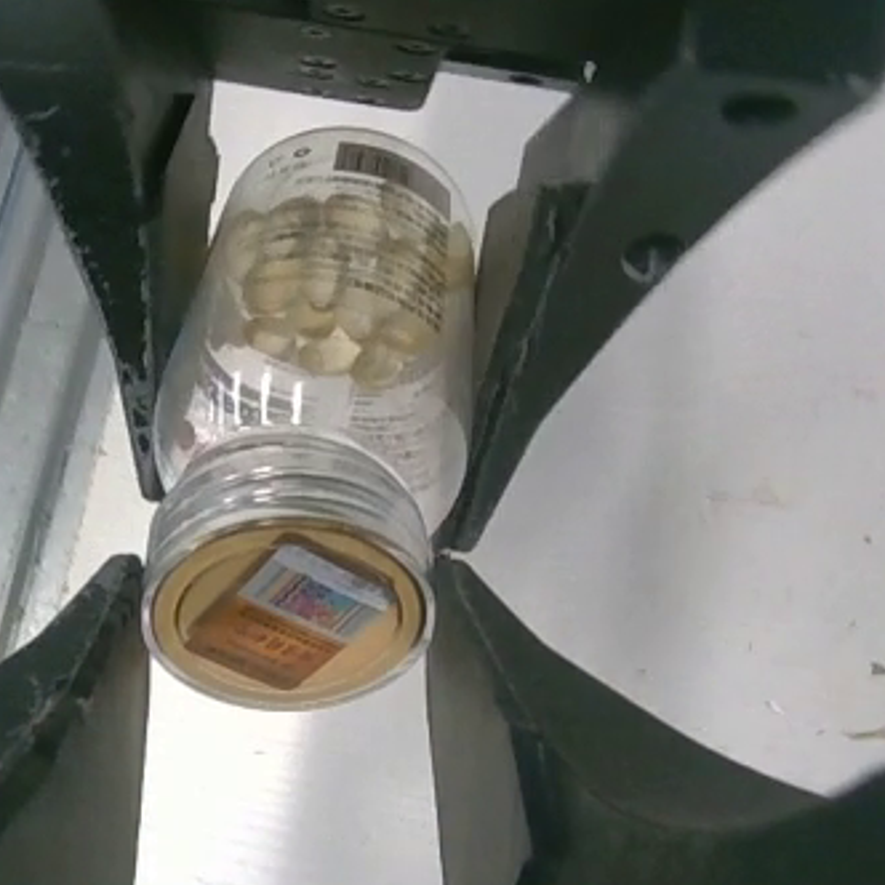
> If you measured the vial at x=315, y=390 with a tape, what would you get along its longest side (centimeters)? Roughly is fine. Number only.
9
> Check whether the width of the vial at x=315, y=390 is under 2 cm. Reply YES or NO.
NO
